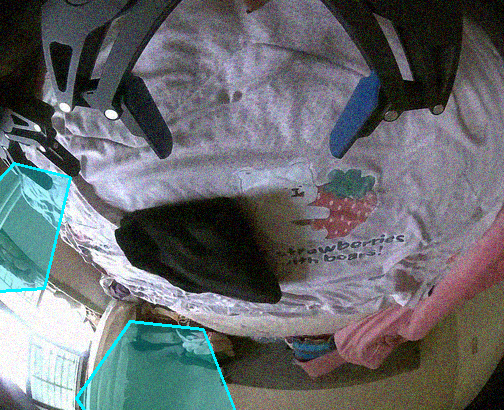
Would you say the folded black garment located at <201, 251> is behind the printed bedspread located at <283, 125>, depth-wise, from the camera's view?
Yep.
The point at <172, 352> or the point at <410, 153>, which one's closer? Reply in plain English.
Looking at the point at <410, 153> and the point at <172, 352>, what sits nearer the lens is the point at <410, 153>.
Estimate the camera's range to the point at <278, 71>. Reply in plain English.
In this image, the depth of the point at <278, 71> is roughly 11.1 cm.
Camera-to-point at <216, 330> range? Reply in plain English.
From the lens, the point at <216, 330> is about 152.1 cm away.
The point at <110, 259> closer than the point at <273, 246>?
Nope.
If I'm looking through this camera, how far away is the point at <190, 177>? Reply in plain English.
The distance between the lens and the point at <190, 177> is 19.3 cm.
